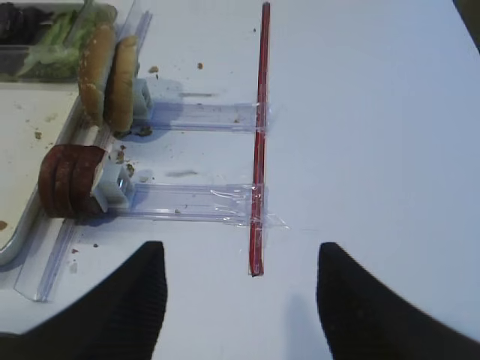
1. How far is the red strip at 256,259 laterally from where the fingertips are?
0.5 inches to the right
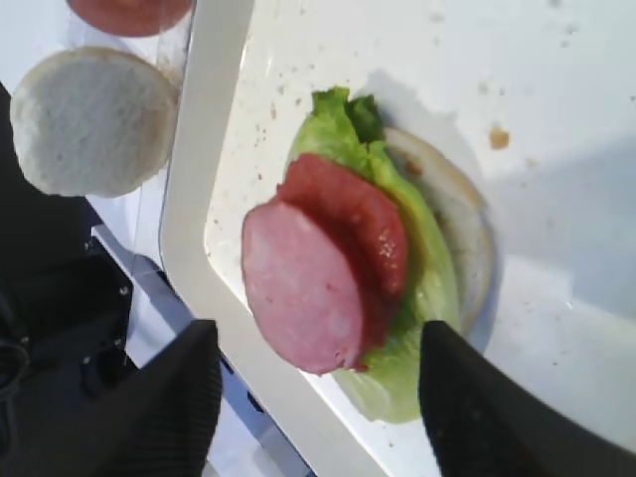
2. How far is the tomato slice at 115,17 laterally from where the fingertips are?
3.7 inches to the left
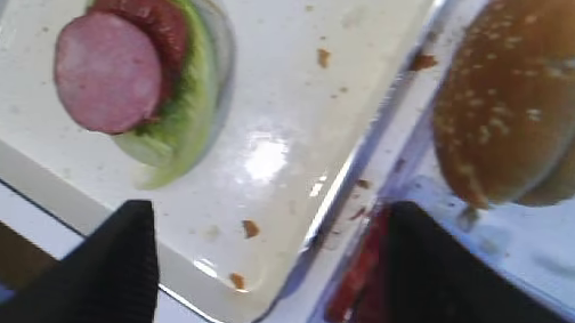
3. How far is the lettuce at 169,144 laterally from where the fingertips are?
2.2 inches to the left
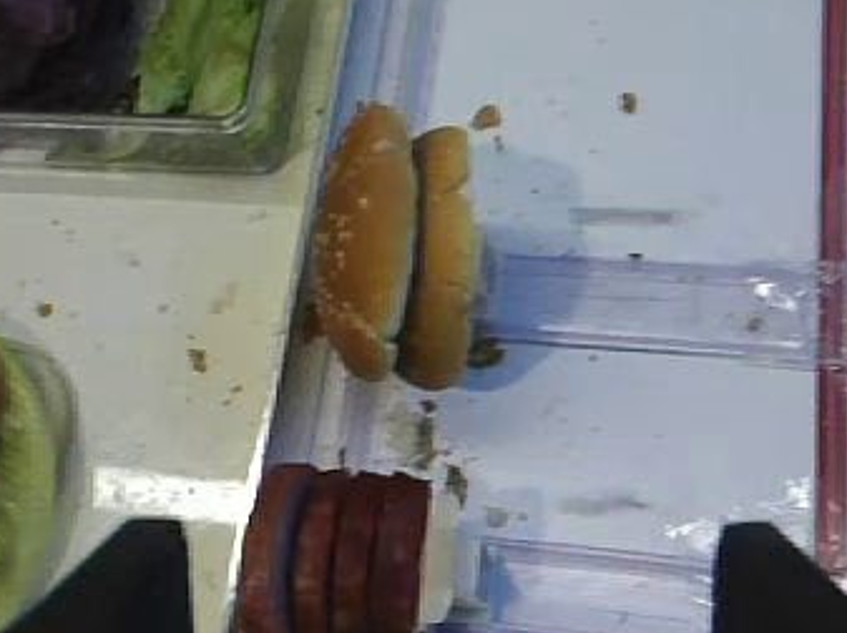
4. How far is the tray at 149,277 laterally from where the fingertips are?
4.7 inches to the left
